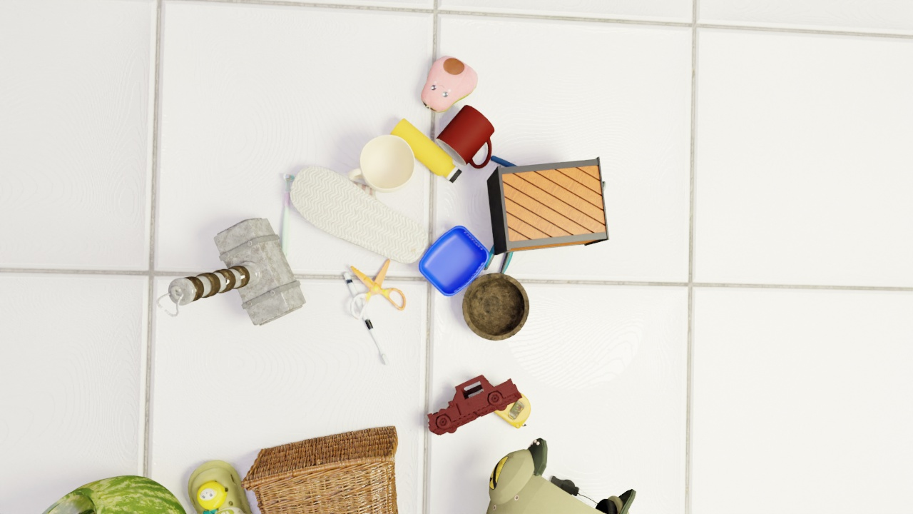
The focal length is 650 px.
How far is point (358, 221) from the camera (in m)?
1.155
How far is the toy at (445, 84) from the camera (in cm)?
119.6
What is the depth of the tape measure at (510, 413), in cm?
120.9
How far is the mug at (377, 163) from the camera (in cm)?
116.0
